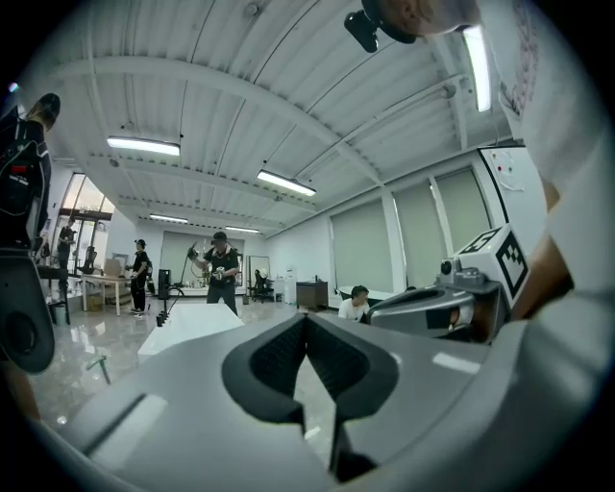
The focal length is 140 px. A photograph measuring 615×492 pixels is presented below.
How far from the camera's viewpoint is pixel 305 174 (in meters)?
2.620

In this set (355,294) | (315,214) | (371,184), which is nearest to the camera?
(355,294)

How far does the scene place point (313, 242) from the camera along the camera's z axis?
13.853 ft

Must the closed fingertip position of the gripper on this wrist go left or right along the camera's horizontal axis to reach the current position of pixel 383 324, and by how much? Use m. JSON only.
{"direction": "right", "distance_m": 0.072}

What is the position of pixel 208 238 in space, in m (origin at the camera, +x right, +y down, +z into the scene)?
(-3.911, -0.313, 5.089)

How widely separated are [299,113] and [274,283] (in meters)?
4.595

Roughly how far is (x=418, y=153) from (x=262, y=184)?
3015mm

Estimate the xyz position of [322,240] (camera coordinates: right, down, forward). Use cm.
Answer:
(43.1, -16.5, 397.4)

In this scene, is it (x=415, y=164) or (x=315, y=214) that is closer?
(x=415, y=164)

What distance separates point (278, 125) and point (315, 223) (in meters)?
2.891

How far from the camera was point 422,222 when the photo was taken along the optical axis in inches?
88.14

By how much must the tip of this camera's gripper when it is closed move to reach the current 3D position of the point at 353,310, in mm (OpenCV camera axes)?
(665, 882, 1841)

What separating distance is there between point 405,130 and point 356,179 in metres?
1.357

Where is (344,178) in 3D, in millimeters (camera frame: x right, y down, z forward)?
(770, -1403, 2749)

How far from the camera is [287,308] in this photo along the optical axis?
3766 millimetres

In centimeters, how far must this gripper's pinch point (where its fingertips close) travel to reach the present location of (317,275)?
398.0

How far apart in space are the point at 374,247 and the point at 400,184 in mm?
1420

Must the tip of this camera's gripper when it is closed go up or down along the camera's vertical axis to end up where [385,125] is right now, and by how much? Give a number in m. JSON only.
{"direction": "up", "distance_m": 1.709}

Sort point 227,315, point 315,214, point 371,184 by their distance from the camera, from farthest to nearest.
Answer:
point 315,214
point 371,184
point 227,315

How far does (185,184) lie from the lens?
2504 mm

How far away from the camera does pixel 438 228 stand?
6.615ft

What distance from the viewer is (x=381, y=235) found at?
2874mm

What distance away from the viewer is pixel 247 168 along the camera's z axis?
235.0 centimetres

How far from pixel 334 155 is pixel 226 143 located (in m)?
1.705

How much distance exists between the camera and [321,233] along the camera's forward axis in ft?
13.234

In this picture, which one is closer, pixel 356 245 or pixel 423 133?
pixel 423 133

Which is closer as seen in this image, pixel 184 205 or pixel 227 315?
pixel 227 315
